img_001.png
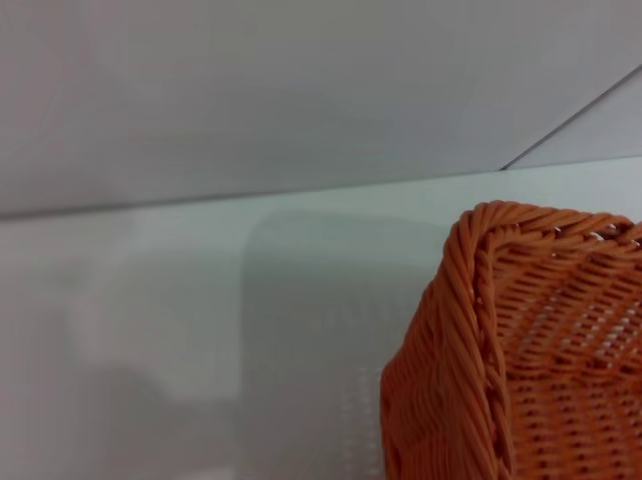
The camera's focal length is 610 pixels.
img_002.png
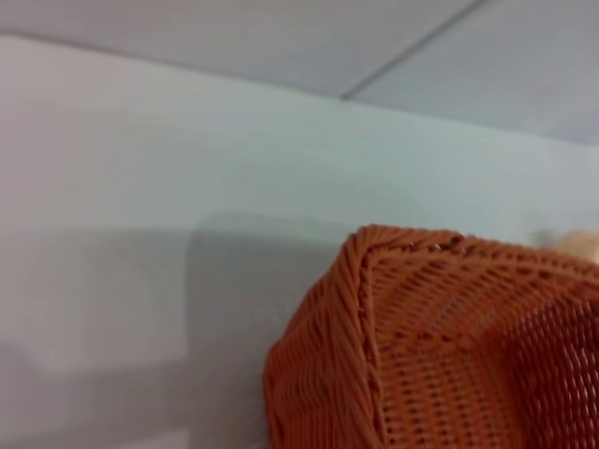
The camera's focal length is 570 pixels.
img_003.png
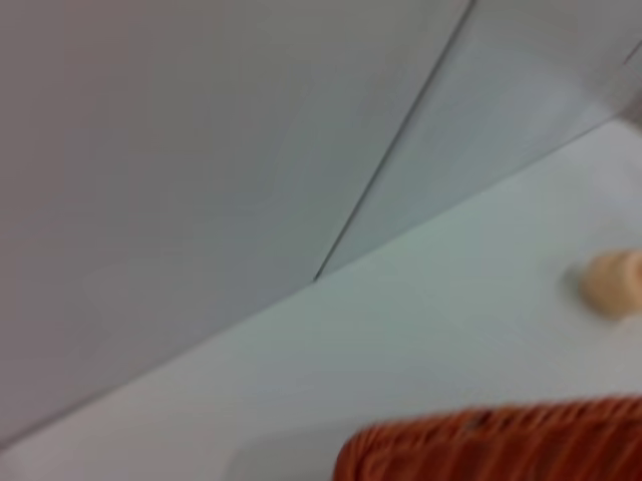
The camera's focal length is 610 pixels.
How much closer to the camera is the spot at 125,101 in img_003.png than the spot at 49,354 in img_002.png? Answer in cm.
5.5
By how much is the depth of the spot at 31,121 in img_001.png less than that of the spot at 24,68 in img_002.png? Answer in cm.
4.5
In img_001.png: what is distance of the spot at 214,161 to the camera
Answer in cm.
30.9
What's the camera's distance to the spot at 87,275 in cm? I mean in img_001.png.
31.4
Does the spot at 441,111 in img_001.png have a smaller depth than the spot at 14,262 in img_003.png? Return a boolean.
False
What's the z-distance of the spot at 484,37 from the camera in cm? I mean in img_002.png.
39.2
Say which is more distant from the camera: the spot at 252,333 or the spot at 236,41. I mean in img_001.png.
spot at 252,333
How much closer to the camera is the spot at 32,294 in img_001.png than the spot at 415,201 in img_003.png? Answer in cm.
18.1
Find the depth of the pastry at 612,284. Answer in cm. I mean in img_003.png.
51.7
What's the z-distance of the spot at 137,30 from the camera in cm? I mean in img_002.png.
30.7
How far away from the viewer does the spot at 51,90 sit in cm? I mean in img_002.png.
29.8
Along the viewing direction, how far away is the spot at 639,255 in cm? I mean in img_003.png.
52.0
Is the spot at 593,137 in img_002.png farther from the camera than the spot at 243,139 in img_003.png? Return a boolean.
True
